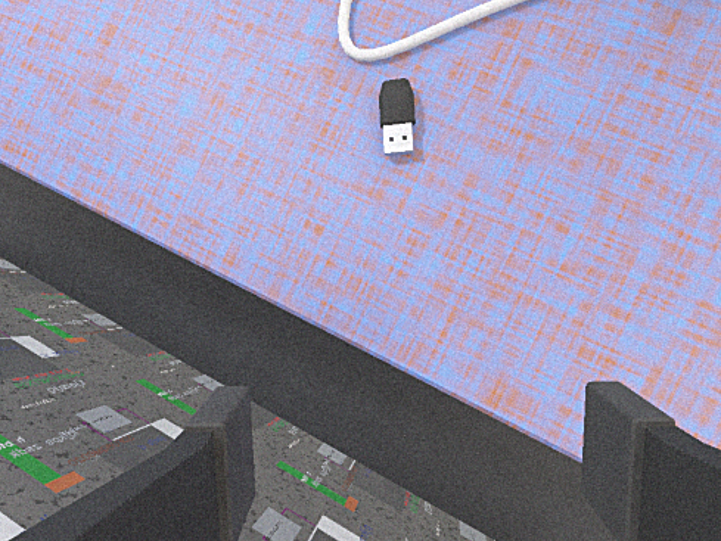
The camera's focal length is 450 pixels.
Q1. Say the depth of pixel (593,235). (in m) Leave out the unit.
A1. 0.176

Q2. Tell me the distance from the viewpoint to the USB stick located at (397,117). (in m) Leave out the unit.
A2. 0.185

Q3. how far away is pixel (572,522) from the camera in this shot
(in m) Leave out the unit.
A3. 0.815

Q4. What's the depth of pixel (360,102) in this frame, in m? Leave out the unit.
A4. 0.197

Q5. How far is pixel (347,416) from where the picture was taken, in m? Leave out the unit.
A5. 0.903

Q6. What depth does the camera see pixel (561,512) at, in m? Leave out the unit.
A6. 0.820

